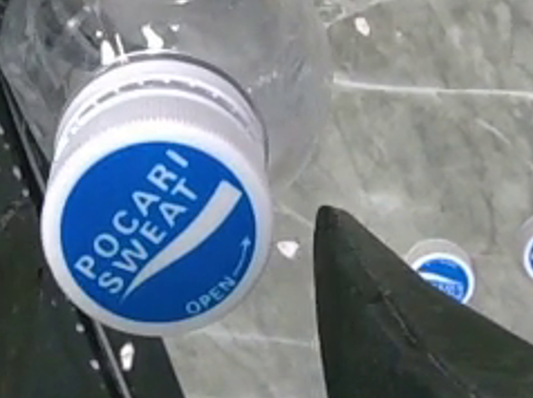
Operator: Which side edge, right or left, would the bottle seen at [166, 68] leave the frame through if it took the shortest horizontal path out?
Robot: left
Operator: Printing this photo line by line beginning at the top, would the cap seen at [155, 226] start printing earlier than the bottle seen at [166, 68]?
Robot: no
